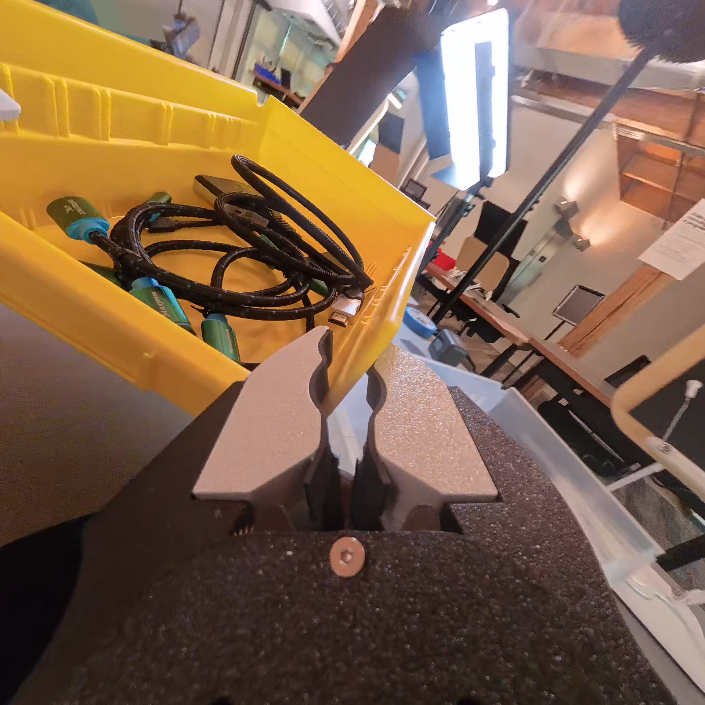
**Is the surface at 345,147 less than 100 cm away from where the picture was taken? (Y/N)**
Y

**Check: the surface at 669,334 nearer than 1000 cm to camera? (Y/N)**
Y

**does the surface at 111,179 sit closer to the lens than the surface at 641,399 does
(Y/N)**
Y

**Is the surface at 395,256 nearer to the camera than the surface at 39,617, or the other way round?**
Going with the surface at 39,617.

